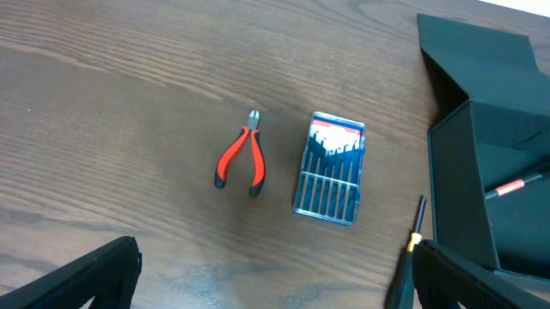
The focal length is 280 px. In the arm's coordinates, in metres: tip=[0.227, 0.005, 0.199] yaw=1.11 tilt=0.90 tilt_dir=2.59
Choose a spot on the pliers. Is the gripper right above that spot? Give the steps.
Pliers: pixel (249, 130)
Spot straight below the gripper: (251, 273)
Gap right in the picture ≈ -0.010 m
Gap up in the picture ≈ 0.164 m
Picture right, in the arm's axes = (cos(yaw), sin(yaw)) = (cos(1.11), sin(1.11)) = (0.445, 0.896)
Picture up, in the arm's axes = (-sin(yaw), cos(yaw)) = (-0.896, 0.445)
Move = gap right × picture right + gap up × picture up = -0.010 × (0.445, 0.896) + 0.164 × (-0.896, 0.445) = (-0.151, 0.064) m
Goal = tip + move = (0.227, 0.005) + (-0.151, 0.064) = (0.076, 0.069) m
Length of the move = √((-0.151)² + 0.064²) = 0.164 m
Lined up (within 0.02 m)? 0.164 ≥ 0.02, so no
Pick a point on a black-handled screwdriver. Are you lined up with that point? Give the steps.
Black-handled screwdriver: pixel (401, 295)
Spot straight below the gripper: (251, 273)
Gap right in the picture ≈ 0.155 m
Gap up in the picture ≈ -0.020 m
Picture right, in the arm's axes = (cos(yaw), sin(yaw)) = (cos(1.11), sin(1.11)) = (0.445, 0.896)
Picture up, in the arm's axes = (-sin(yaw), cos(yaw)) = (-0.896, 0.445)
Move = gap right × picture right + gap up × picture up = 0.155 × (0.445, 0.896) + (-0.020) × (-0.896, 0.445) = (0.087, 0.130) m
Goal = tip + move = (0.227, 0.005) + (0.087, 0.130) = (0.314, 0.135) m
Length of the move = √(0.087² + 0.130²) = 0.156 m
Lined up (within 0.02 m)? 0.156 ≥ 0.02, so no
